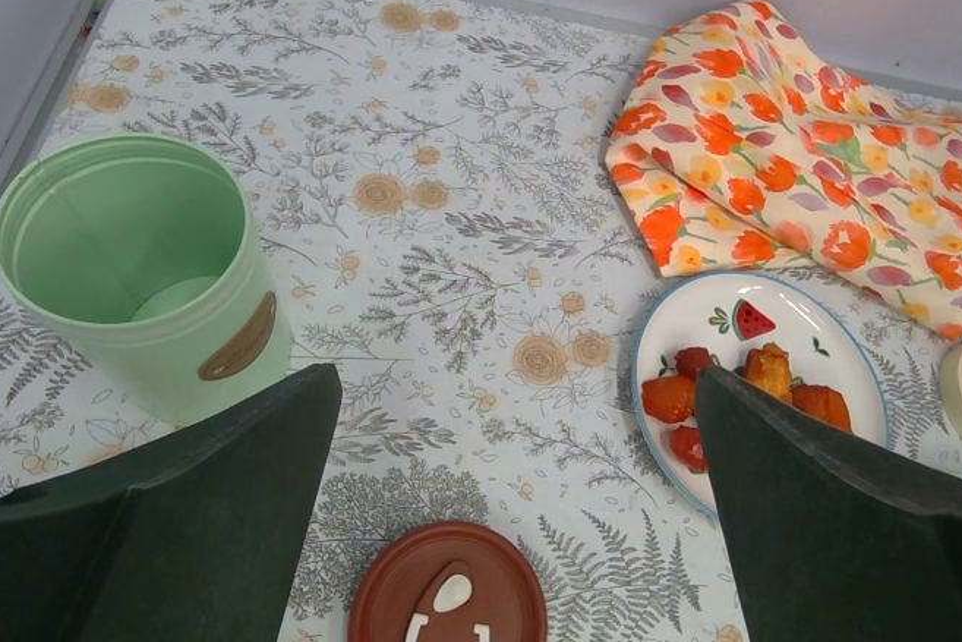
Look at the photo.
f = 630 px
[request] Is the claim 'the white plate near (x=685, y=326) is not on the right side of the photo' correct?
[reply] No
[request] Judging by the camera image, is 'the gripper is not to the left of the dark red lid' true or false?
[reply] True
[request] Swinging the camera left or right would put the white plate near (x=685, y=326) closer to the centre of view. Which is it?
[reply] Right
